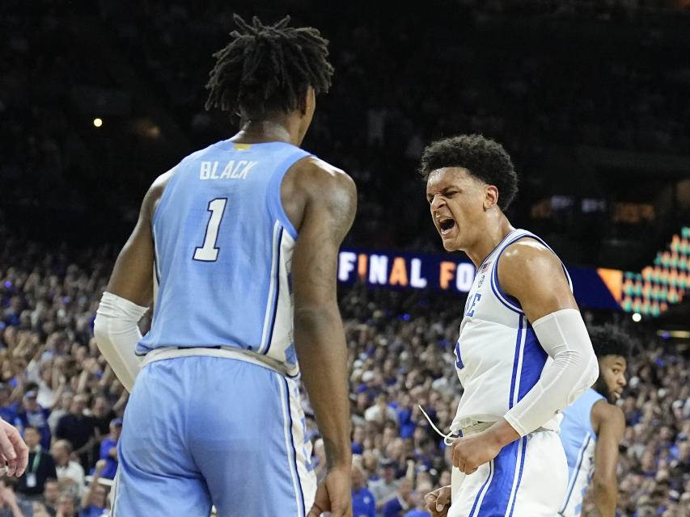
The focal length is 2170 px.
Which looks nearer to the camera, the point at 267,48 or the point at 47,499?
the point at 267,48

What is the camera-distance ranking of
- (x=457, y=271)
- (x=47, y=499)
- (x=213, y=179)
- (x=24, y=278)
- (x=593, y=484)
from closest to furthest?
(x=213, y=179) < (x=593, y=484) < (x=47, y=499) < (x=24, y=278) < (x=457, y=271)

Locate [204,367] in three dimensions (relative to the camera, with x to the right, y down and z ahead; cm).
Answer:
(-36, 28, 552)

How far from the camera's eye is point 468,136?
838cm

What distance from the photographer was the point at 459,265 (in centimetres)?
4180

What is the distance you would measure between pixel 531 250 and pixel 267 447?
2.10 metres

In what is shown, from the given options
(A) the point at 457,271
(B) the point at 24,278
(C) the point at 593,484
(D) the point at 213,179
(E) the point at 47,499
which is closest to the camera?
(D) the point at 213,179

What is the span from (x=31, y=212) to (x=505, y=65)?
2202 cm

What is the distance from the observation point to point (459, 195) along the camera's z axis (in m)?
7.87

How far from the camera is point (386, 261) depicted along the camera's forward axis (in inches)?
1608

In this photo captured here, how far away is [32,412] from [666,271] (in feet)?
88.5

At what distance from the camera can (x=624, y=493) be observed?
960 inches

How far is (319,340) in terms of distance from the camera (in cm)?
549

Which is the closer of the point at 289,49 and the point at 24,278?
the point at 289,49

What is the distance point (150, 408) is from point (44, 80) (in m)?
40.3

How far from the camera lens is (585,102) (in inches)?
2221

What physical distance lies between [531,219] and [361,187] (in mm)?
3953

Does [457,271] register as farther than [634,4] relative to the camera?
No

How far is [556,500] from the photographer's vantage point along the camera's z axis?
7293 mm

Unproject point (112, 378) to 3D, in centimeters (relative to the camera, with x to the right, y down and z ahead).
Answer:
(-252, 130, 2356)

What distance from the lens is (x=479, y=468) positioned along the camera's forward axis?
23.9 ft

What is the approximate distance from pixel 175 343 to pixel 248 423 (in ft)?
1.12

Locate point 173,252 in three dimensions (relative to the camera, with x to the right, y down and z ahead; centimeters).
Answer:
(-46, -2, 581)
